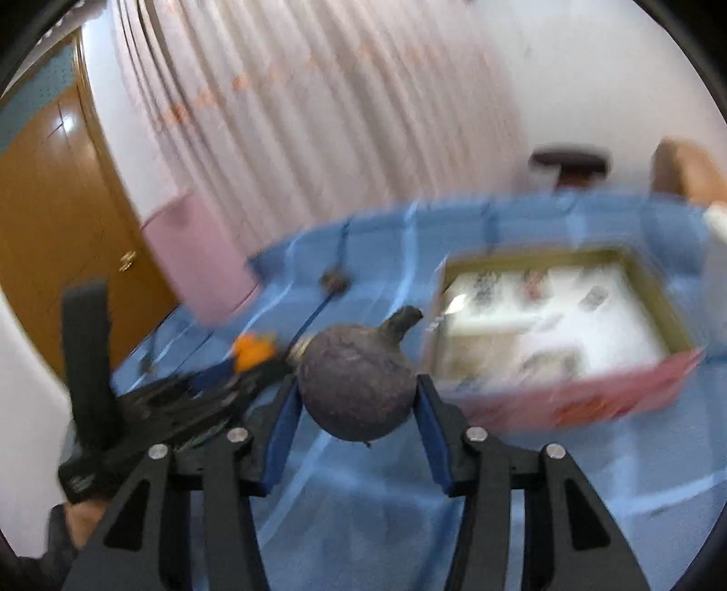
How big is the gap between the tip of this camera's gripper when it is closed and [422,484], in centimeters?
7.8

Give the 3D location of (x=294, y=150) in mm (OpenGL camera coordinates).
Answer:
(-254, 673, -1006)

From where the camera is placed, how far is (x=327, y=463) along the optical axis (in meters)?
0.17

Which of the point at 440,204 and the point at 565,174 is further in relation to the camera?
the point at 565,174

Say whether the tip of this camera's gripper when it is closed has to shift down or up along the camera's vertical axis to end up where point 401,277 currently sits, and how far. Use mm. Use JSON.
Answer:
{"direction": "up", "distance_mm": 77}

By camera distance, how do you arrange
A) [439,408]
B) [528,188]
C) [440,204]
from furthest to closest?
[528,188] → [440,204] → [439,408]

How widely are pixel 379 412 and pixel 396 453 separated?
8.9 cm

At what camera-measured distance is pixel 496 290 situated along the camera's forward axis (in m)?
0.24

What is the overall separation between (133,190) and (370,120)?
112.5 cm

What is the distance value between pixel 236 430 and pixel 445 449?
0.07 metres

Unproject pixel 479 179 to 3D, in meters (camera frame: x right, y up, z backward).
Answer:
(0.838, 0.887, -1.597)

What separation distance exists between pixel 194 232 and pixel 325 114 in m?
0.98

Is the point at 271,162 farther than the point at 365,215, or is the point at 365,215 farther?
the point at 271,162

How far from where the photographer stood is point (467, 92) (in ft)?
4.42

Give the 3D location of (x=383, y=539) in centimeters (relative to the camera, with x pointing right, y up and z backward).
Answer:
(1.6, -12.8, -11.7)

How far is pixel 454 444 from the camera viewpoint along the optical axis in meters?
0.07

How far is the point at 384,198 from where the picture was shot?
1304 mm

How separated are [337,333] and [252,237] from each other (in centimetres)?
105.4

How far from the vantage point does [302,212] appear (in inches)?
42.54

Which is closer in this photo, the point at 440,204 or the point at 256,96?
the point at 440,204

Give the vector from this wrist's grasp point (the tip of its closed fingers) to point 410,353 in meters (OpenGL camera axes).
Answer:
(0.047, 0.000, -0.106)

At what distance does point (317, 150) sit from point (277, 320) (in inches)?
40.37

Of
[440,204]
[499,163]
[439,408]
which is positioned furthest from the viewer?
[499,163]

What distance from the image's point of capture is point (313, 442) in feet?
0.63

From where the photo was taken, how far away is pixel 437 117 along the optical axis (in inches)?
50.17

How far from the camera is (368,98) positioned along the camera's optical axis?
1044 millimetres

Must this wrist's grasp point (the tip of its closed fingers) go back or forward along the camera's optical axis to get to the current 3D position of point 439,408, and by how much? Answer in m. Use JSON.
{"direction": "back", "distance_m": 0.037}
